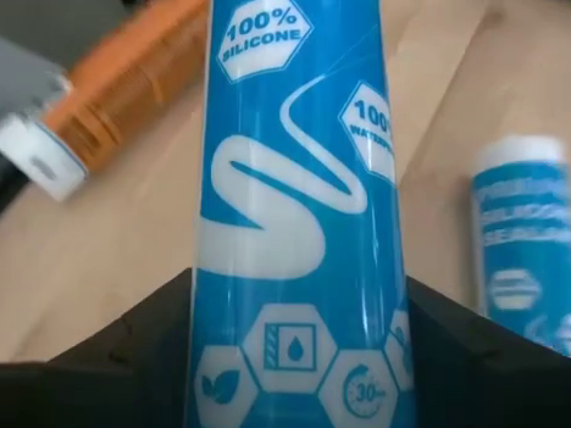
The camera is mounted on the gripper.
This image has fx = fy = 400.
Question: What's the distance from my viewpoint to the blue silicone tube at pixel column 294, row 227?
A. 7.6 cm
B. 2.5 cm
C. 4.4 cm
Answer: A

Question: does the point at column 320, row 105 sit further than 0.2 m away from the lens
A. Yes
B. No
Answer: B

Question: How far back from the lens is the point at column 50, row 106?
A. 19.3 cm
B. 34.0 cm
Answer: A

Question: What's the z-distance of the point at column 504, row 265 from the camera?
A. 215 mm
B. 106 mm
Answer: A

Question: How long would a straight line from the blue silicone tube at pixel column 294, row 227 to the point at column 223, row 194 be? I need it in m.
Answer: 0.017 m

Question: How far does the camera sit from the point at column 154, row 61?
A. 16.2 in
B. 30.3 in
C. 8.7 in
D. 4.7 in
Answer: C

